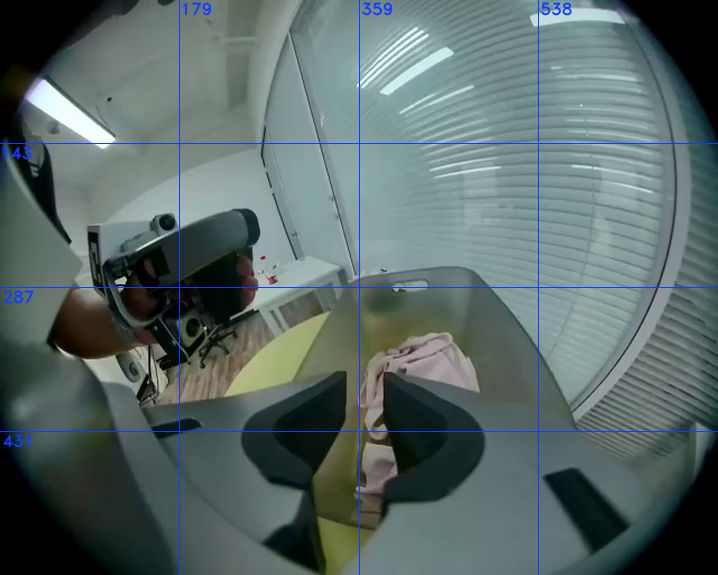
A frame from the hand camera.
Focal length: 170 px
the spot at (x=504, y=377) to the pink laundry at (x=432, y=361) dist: 12cm.
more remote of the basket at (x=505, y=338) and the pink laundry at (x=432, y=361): The pink laundry.
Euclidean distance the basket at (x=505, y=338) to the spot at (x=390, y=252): 53cm.
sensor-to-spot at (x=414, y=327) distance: 38cm.
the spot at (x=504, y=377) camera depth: 18cm.
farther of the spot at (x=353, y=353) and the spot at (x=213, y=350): The spot at (x=213, y=350).
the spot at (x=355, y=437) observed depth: 28cm.
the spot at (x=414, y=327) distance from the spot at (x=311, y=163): 103cm.
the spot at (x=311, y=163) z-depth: 85cm.
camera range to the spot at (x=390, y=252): 68cm.
